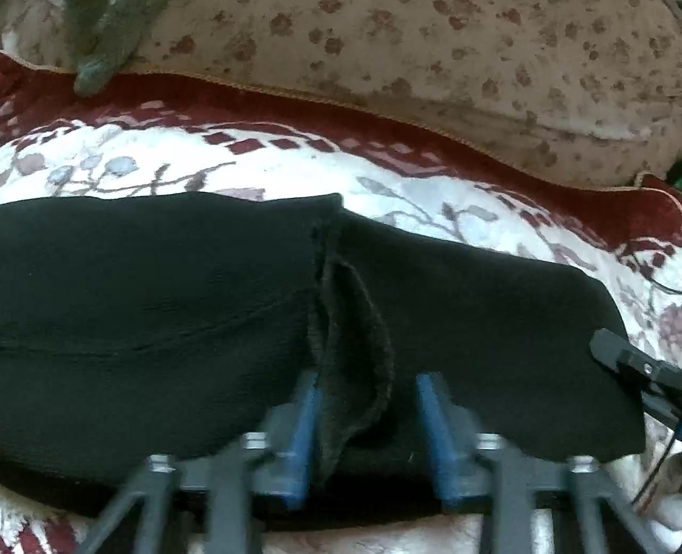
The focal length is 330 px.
Can you tell how far pixel (x=215, y=315) is from the camera? In meters, please.
=> 0.123m
Pixel (x=132, y=321) — depth? In meters, please.
=> 0.112m
camera to the black pants seen at (x=135, y=317) distance pls
In meters, please.
=> 0.113m
Work out which of pixel (x=304, y=266) and pixel (x=174, y=476) is closer to the camera.
=> pixel (x=174, y=476)
Of pixel (x=442, y=168) and pixel (x=193, y=261), which is a longer way from the camera?
=> pixel (x=442, y=168)
